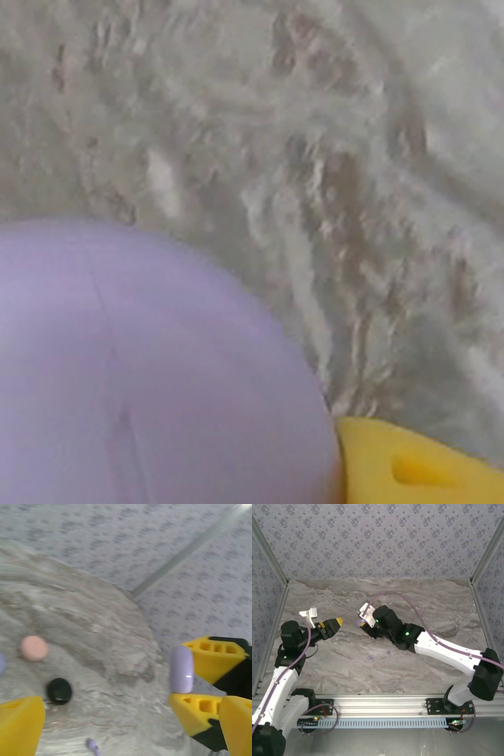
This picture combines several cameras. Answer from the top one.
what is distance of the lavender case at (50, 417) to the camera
7.9 cm.
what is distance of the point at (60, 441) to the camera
7.9 cm.
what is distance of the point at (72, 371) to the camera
8.0 cm.
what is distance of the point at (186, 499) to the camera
8.3 cm.
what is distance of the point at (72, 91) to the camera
42.2 cm.
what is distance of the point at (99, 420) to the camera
8.0 cm.
